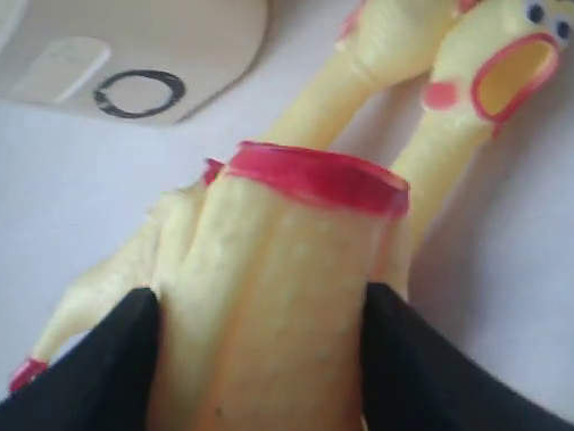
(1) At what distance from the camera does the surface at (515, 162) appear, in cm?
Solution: 23.7 cm
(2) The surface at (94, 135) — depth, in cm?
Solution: 49.8 cm
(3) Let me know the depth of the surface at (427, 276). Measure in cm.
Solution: 26.2 cm
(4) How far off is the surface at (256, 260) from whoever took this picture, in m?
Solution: 0.108 m
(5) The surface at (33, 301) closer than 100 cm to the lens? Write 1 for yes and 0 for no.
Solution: 1
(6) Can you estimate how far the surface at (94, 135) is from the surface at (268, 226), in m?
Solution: 0.431 m
